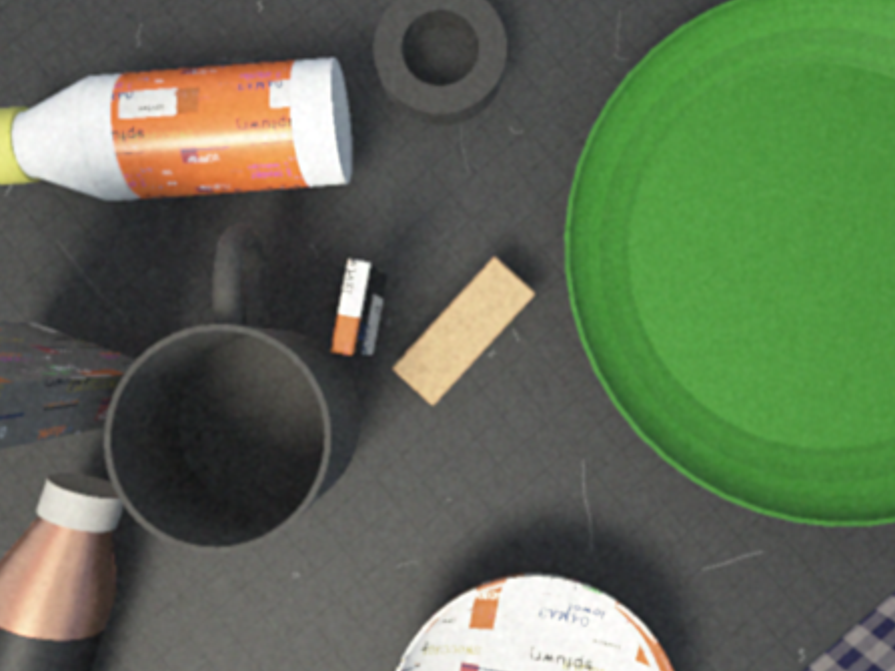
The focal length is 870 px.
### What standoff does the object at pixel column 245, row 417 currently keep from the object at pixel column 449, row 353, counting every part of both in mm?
20 millimeters

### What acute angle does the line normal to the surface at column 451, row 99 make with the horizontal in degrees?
89 degrees

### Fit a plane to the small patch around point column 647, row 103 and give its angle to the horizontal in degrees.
28 degrees

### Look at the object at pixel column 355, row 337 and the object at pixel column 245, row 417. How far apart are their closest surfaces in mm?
7 millimeters

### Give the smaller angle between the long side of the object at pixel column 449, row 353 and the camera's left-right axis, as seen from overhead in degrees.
47 degrees

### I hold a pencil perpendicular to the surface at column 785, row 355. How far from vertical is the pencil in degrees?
0 degrees

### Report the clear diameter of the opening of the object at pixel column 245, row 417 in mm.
73 millimeters

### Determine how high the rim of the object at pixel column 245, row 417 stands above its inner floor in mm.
67 millimeters

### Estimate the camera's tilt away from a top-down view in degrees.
3 degrees

